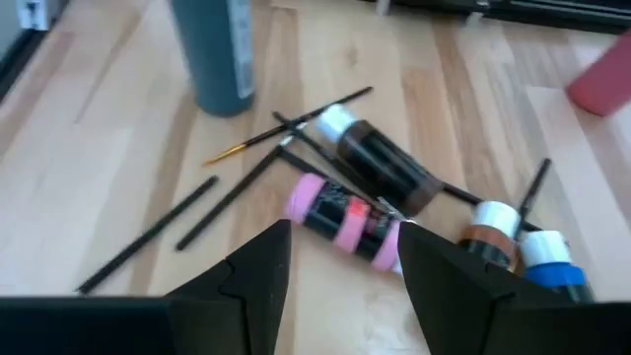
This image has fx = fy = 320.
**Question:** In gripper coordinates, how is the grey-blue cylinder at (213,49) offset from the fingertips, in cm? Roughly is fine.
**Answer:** The gripper should go 8 centimeters to the left, 6 centimeters up and 12 centimeters forward.

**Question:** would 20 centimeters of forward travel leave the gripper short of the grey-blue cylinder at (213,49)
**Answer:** no

